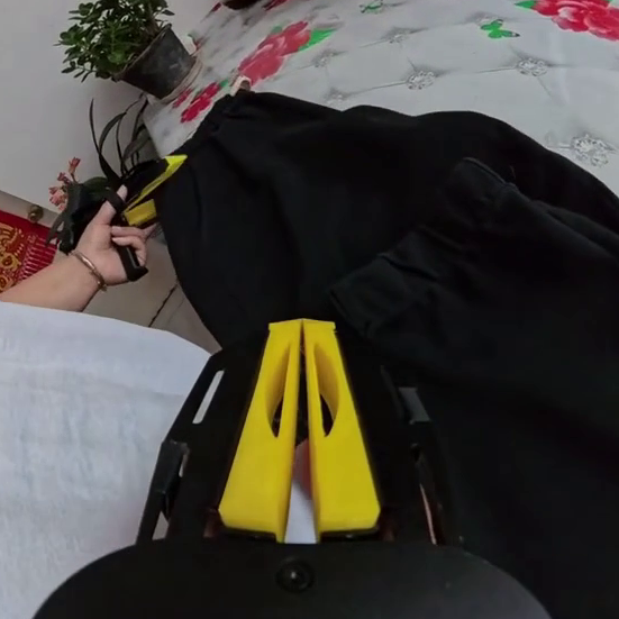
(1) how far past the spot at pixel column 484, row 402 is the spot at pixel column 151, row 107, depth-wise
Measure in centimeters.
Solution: around 101.2 cm
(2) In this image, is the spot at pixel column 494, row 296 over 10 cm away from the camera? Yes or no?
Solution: yes
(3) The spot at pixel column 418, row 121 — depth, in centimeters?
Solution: around 33.1 cm
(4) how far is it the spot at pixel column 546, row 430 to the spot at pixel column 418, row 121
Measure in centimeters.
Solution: around 34.4 cm
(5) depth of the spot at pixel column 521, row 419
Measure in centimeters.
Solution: around 18.9 cm
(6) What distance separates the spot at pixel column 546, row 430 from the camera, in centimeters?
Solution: around 17.7 cm
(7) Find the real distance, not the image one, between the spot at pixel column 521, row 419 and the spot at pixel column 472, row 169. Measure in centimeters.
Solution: around 19.8 cm
